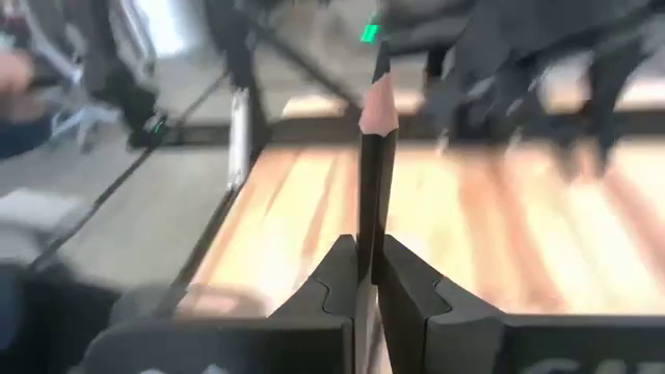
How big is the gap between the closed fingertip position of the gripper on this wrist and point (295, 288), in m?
0.289

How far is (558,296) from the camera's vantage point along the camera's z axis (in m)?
0.337

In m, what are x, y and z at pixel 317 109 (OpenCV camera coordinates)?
(-0.032, -0.163, 0.690)

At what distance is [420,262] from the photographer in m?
0.083

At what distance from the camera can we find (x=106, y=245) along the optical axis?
4.427 ft

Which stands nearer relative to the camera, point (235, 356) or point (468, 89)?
point (235, 356)

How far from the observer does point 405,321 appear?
79 millimetres

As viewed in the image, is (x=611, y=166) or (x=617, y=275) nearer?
(x=617, y=275)

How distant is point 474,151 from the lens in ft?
1.807

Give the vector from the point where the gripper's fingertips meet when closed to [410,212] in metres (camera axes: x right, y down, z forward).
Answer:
(0.094, 0.013, 0.345)

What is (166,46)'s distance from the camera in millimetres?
3491

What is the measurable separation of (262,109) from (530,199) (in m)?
0.422

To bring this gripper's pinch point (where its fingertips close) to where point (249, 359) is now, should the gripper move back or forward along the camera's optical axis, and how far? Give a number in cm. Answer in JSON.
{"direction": "back", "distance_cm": 7.3}

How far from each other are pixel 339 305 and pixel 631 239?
1.534 feet

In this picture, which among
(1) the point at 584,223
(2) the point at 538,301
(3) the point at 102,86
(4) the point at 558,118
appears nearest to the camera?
(4) the point at 558,118

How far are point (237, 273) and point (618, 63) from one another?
0.391 m

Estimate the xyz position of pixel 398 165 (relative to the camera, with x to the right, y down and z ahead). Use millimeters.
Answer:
(105, -38, 541)

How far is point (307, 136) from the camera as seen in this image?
607 mm

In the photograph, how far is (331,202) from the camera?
1.600ft

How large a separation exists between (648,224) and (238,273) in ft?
1.610

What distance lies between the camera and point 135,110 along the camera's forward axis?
1.965ft

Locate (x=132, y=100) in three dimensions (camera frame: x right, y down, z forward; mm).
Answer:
(-354, -157, 591)

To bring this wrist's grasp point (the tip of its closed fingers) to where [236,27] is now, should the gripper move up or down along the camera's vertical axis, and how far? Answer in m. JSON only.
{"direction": "up", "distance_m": 0.239}

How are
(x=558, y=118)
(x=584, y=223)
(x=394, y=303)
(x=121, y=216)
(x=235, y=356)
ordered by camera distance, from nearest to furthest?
1. (x=235, y=356)
2. (x=394, y=303)
3. (x=558, y=118)
4. (x=584, y=223)
5. (x=121, y=216)

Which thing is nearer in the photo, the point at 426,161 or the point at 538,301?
the point at 538,301

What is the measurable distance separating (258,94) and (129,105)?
0.806 ft

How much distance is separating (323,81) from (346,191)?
172 mm
